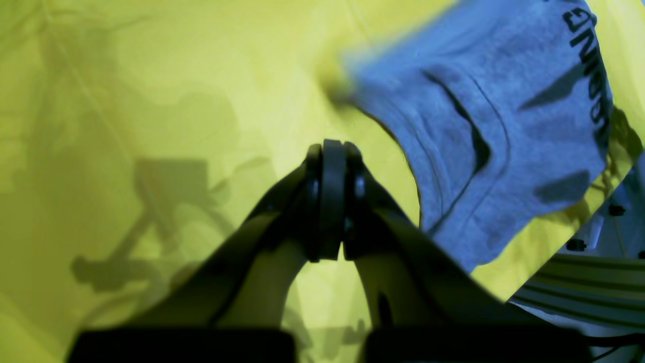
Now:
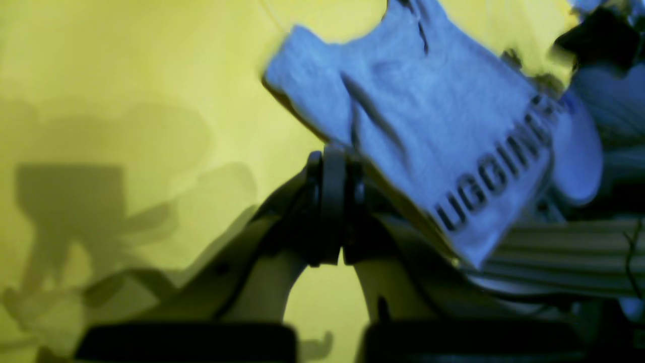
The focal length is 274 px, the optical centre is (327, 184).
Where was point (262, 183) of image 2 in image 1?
hidden
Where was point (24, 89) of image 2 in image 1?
[180, 77]
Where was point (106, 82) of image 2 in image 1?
[230, 76]
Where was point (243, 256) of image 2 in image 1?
on the gripper
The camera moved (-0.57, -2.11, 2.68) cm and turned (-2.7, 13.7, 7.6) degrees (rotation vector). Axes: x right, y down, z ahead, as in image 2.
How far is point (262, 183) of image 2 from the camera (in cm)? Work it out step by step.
Same point in image 1: hidden, so can't triangulate
Estimated depth ~ 19.5 cm
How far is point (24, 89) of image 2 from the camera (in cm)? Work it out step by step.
Same point in image 1: (180, 77)
Lens distortion: too large to triangulate
Estimated depth ~ 14.4 cm
